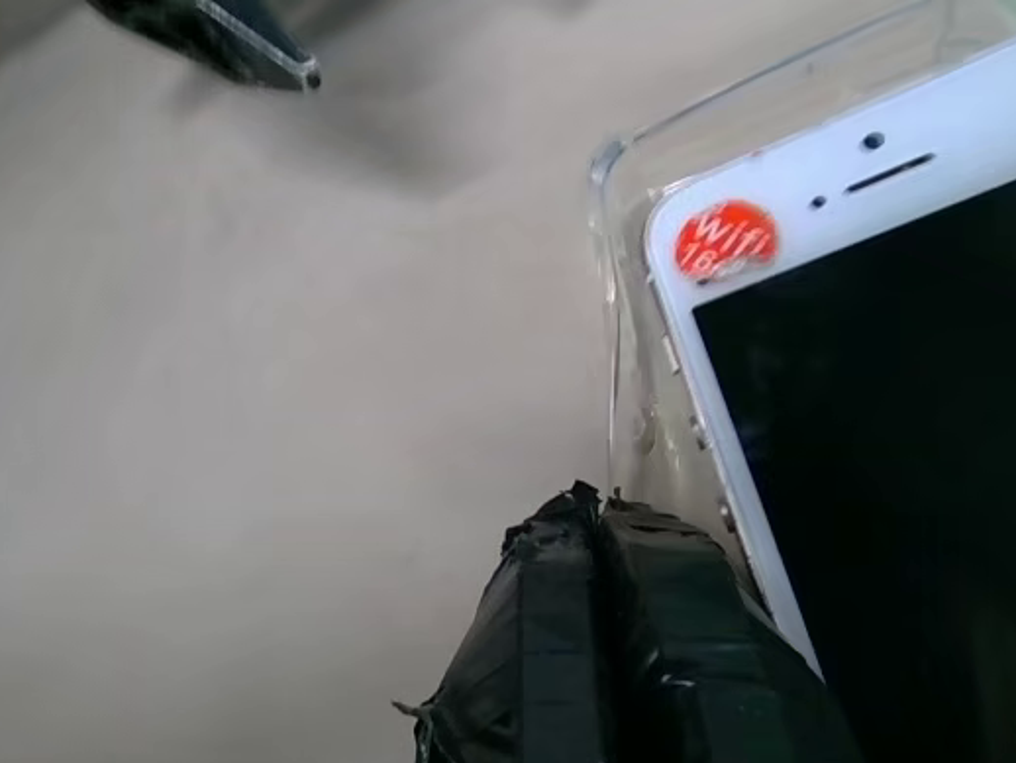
As far as I can tell, the small red round sticker is 0.10 m from the camera.
